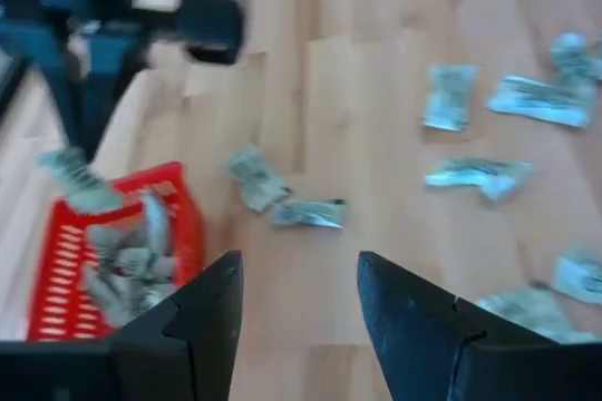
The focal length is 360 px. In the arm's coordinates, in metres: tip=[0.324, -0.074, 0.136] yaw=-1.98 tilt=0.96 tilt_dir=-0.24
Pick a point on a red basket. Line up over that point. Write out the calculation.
Red basket: pixel (66, 316)
Spot straight below the gripper: (338, 353)
Offset right in the picture ≈ -0.184 m
Offset up in the picture ≈ 0.030 m
Picture right, in the arm's axes = (cos(yaw), sin(yaw)) = (cos(-1.98), sin(-1.98)) = (-0.398, -0.917)
Picture up, in the arm's axes = (-sin(yaw), cos(yaw)) = (0.917, -0.398)
Move = offset right × picture right + offset up × picture up = -0.184 × (-0.398, -0.917) + 0.030 × (0.917, -0.398) = (0.101, 0.157) m
Target = tip + move = (0.324, -0.074) + (0.101, 0.157) = (0.425, 0.083) m
Length of the move = √(0.101² + 0.157²) = 0.187 m
Lined up before the move (within 0.02 m)? 0.187 ≥ 0.02, so no
